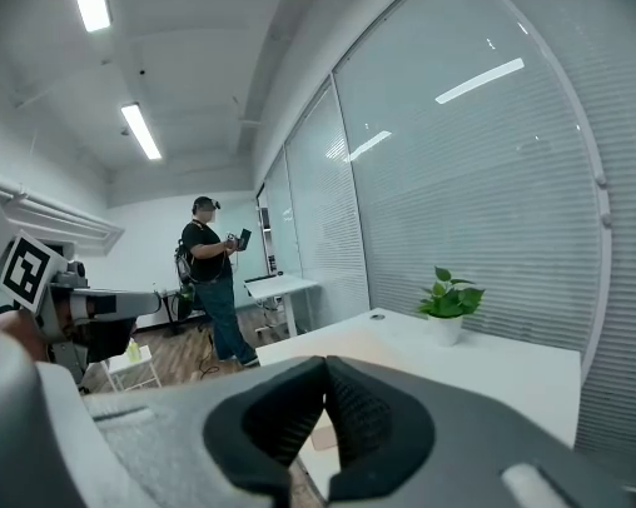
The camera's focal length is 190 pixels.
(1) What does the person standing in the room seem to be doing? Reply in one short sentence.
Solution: They seem to be using a handheld device while wearing gear on their head and back.
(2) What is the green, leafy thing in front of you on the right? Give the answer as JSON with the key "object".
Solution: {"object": "potted plant"}
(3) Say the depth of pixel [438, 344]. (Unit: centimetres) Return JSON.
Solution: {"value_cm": 46.5}
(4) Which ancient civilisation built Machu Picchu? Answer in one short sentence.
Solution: Machu Picchu was built by the Inca.
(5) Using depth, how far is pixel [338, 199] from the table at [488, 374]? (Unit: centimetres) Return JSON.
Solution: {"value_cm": 124.2}
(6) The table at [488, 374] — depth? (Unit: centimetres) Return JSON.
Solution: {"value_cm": 28.8}
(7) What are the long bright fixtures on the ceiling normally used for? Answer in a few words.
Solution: Lighting the room
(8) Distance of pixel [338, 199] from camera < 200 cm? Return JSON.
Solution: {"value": true}
